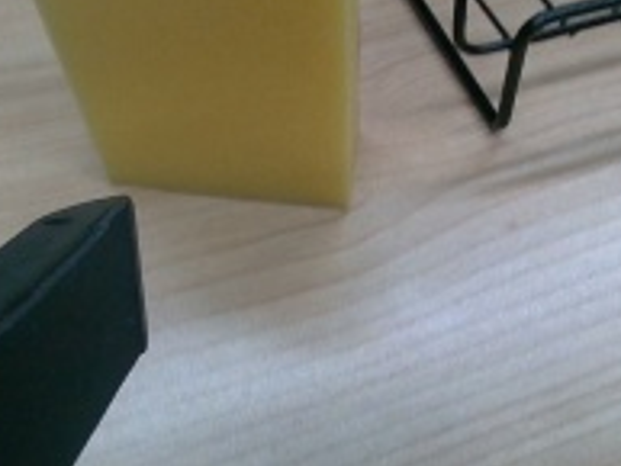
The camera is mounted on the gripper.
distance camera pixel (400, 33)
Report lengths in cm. 23.7 cm.
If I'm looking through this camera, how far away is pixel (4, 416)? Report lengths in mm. 69 mm.
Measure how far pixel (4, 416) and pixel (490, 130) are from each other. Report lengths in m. 0.172 m.
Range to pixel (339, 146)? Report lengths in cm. 17.4 cm.
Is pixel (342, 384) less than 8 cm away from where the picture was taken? No.
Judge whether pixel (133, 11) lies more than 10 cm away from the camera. Yes.
